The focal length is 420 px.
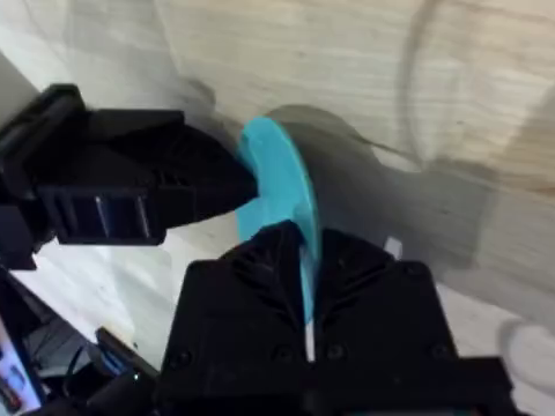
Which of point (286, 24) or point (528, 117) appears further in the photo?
point (286, 24)

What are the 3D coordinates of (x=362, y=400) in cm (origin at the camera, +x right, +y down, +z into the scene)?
(2.0, 4.6, 10.0)

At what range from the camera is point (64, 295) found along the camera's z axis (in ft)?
2.077

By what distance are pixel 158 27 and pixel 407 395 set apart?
247 mm

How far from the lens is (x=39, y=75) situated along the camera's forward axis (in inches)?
15.15

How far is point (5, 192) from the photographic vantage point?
20.1 centimetres

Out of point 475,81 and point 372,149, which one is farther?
point 372,149

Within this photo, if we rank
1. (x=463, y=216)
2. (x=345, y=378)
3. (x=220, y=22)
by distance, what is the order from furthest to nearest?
(x=220, y=22) > (x=463, y=216) > (x=345, y=378)

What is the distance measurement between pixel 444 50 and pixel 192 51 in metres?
0.150

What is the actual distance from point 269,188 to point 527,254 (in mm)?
126

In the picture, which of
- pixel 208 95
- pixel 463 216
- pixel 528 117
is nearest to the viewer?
pixel 528 117

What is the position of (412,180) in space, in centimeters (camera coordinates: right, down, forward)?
(6.4, -1.3, 19.7)

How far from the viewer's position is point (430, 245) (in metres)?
0.206

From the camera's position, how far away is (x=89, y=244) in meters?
0.224

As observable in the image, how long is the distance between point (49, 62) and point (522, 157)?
366mm

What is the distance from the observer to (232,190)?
232 mm

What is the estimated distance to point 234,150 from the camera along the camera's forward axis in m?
0.267

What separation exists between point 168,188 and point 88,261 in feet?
1.150

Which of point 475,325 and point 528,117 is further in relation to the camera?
point 475,325

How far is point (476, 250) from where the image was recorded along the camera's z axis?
0.191 m

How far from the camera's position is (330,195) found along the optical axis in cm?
23.4

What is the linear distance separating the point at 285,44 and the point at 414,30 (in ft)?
0.221

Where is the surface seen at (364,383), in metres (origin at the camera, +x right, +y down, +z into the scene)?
(0.021, 0.043, 0.103)
